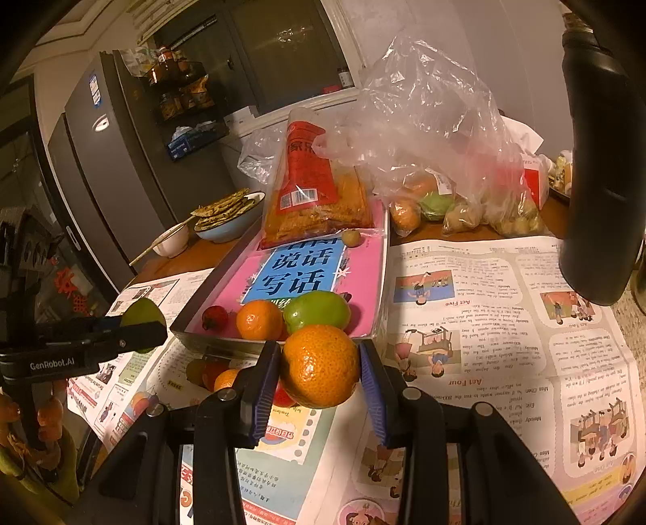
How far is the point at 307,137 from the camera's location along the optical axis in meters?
0.346

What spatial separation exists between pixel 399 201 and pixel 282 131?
339mm

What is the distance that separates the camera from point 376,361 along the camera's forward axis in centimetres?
9.9

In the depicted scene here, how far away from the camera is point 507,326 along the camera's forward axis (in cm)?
16.3

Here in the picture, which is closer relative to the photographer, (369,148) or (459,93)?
(459,93)

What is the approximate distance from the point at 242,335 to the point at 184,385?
100 millimetres

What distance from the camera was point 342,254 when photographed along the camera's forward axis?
0.999ft

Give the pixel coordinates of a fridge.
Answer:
(105, 161)

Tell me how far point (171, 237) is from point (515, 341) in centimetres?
65.3

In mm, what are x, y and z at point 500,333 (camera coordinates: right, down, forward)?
(147, 41, 161)

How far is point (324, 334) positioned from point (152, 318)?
141mm

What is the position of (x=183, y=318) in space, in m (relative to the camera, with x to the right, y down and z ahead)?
(-0.161, 0.042, 0.259)

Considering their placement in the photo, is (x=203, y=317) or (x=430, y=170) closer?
(x=203, y=317)

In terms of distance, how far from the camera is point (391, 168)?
11.37 inches

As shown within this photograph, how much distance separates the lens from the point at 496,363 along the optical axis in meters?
0.144

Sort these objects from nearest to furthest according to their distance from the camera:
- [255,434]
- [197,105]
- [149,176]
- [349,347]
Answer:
[255,434], [349,347], [149,176], [197,105]

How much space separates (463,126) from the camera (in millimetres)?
188

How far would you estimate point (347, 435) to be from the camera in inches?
5.76
